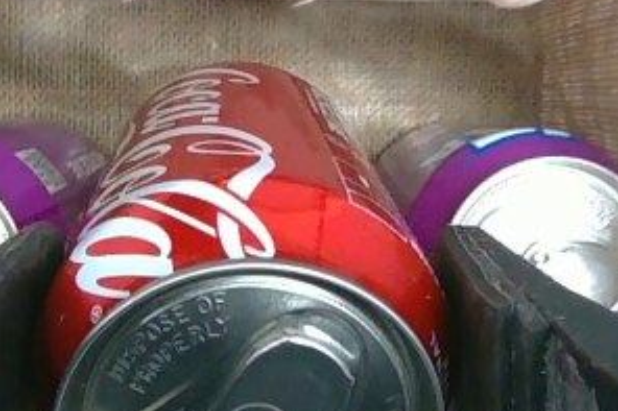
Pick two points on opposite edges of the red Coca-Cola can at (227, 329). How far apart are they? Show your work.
True size ≈ 5.9 cm
Edges: (44, 329), (443, 329)
Size in pixels = 443 - 44 = 399 px
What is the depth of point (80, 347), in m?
0.108
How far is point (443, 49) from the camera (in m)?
0.298
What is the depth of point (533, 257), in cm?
19.1
